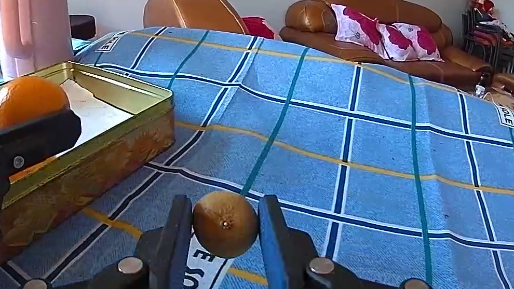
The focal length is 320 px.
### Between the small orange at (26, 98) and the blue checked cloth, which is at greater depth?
The blue checked cloth.

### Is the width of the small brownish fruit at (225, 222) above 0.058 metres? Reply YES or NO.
NO.

